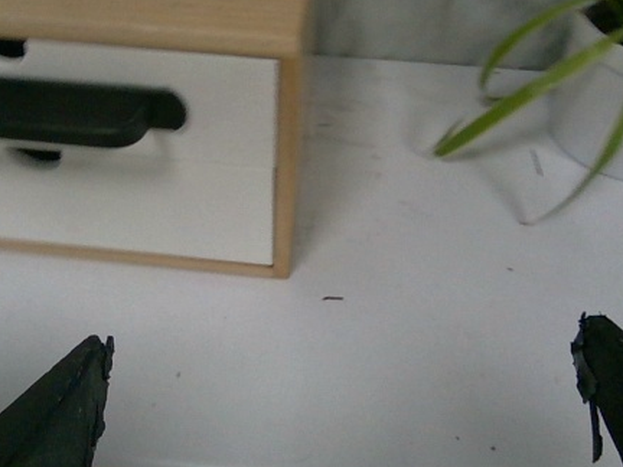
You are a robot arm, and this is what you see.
**How far does the camera sit from the drawer at pixel <221, 90>?**
About 317 mm.

**How far does the camera sit from the spot at <276, 59>?**
About 300 mm.

**How far does the camera sit from the spot at <241, 56>?**
About 301 mm.

**How far does the camera sit from the spot at <491, 64>?**
About 545 mm.

**How far does the camera sit from the spot at <35, 395>?**
About 80 mm.

**How far does the camera sit from the spot at <574, 257>?**
About 491 mm.

**Camera distance of the spot at <222, 26>?**
About 298 mm.

**What is the distance between the camera and the spot at <440, 398>?**
About 397 mm.

